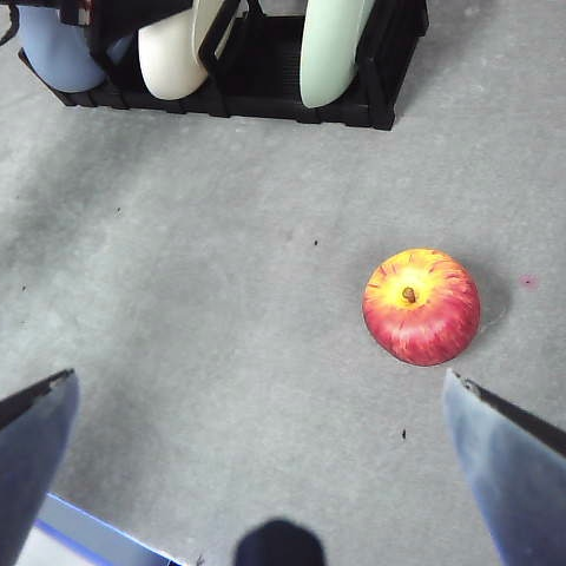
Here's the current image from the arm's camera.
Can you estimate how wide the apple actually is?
~0.071 m
